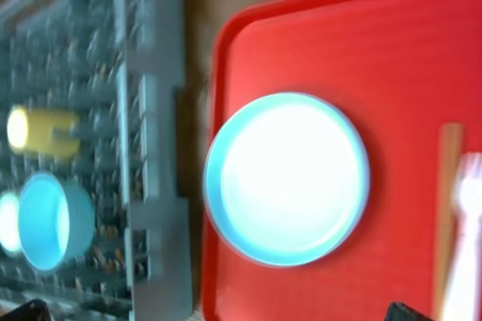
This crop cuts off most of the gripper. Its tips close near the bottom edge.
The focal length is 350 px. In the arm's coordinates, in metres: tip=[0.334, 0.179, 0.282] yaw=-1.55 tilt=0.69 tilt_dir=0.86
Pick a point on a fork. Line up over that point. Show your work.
Fork: at (470, 245)
Spot straight below the gripper: (373, 229)
Offset right in the image: about 0.079 m
Offset up in the image: about -0.009 m
Image right, in the arm's axes = (cos(yaw), sin(yaw)) = (cos(-1.55), sin(-1.55)) = (0.021, -1.000)
Image up, in the arm's axes = (-sin(yaw), cos(yaw)) = (1.000, 0.021)
Move = offset right * image right + offset up * image up = 0.079 * (0.021, -1.000) + (-0.009) * (1.000, 0.021) = (-0.007, -0.079) m
Target = tip + move = (0.334, 0.179) + (-0.007, -0.079) = (0.327, 0.100) m
Distance to move = sqrt((-0.007)^2 + (-0.079)^2) = 0.079 m
Lined up before the move (within 0.02 m)? 0.079 >= 0.02, so no
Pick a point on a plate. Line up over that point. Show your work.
Plate: at (287, 175)
Spot straight below the gripper: (373, 229)
Offset right in the image: about -0.090 m
Offset up in the image: about 0.057 m
Image right, in the arm's axes = (cos(yaw), sin(yaw)) = (cos(-1.55), sin(-1.55)) = (0.021, -1.000)
Image up, in the arm's axes = (-sin(yaw), cos(yaw)) = (1.000, 0.021)
Move = offset right * image right + offset up * image up = -0.090 * (0.021, -1.000) + 0.057 * (1.000, 0.021) = (0.055, 0.091) m
Target = tip + move = (0.334, 0.179) + (0.055, 0.091) = (0.389, 0.270) m
Distance to move = sqrt(0.055^2 + 0.091^2) = 0.106 m
Lined up before the move (within 0.02 m)? 0.106 >= 0.02, so no
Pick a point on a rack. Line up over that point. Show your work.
Rack: at (157, 160)
Spot straight below the gripper: (373, 229)
Offset right in the image: about -0.242 m
Offset up in the image: about 0.077 m
Image right, in the arm's axes = (cos(yaw), sin(yaw)) = (cos(-1.55), sin(-1.55)) = (0.021, -1.000)
Image up, in the arm's axes = (-sin(yaw), cos(yaw)) = (1.000, 0.021)
Move = offset right * image right + offset up * image up = -0.242 * (0.021, -1.000) + 0.077 * (1.000, 0.021) = (0.072, 0.244) m
Target = tip + move = (0.334, 0.179) + (0.072, 0.244) = (0.406, 0.423) m
Distance to move = sqrt(0.072^2 + 0.244^2) = 0.254 m
Lined up before the move (within 0.02 m)? 0.254 >= 0.02, so no
